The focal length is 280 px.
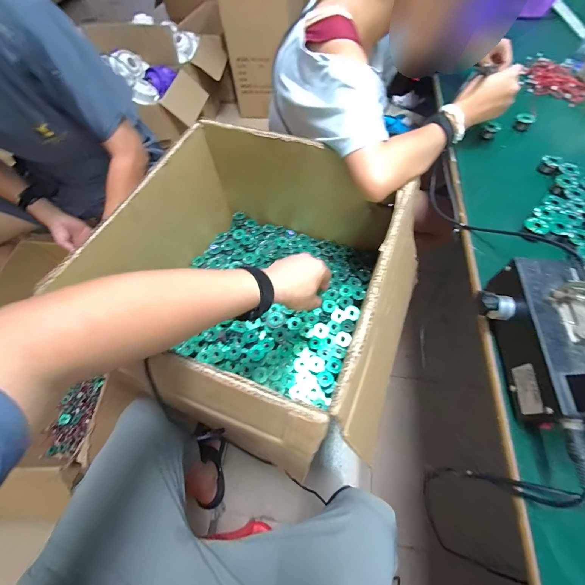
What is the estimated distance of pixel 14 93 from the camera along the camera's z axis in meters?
0.568

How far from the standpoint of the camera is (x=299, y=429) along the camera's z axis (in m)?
0.306

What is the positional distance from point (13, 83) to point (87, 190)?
314mm

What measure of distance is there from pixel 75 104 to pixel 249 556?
35.80 inches

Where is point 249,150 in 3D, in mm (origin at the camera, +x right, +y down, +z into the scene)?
(-94, -308, 608)

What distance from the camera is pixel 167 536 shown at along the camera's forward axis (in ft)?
1.430

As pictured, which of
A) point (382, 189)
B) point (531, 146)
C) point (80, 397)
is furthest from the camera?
point (80, 397)

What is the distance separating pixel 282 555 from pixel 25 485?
108.4 cm

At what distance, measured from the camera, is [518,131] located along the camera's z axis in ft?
1.939

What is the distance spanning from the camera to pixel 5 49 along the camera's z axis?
507mm

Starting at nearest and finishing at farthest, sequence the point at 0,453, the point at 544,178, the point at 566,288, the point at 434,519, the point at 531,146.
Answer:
the point at 0,453 < the point at 566,288 < the point at 544,178 < the point at 531,146 < the point at 434,519

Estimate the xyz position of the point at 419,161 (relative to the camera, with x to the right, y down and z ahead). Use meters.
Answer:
(0.207, -0.215, 0.456)

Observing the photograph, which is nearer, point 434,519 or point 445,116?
point 445,116

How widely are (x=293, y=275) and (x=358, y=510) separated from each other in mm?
425

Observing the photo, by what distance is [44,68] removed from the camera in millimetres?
523

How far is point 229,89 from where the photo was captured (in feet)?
6.491

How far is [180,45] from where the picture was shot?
1673 mm

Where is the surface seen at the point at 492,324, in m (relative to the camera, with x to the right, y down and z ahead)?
(0.266, 0.043, 0.373)

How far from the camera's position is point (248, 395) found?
0.314 metres

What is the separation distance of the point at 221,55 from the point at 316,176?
71.49 inches

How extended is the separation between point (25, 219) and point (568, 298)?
1323 mm

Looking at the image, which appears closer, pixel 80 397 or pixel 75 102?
pixel 75 102

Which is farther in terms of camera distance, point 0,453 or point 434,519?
point 434,519
